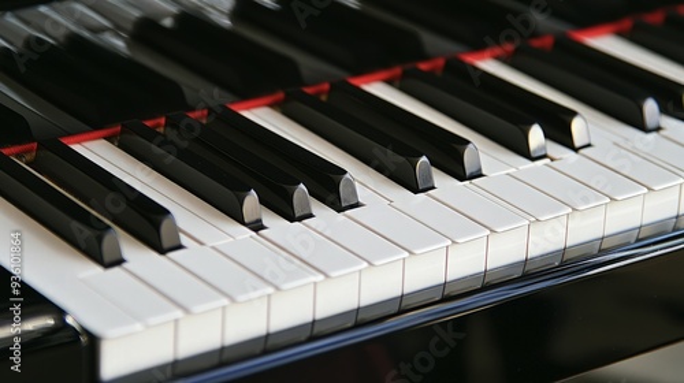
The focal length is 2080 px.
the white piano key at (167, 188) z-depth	38.9 inches
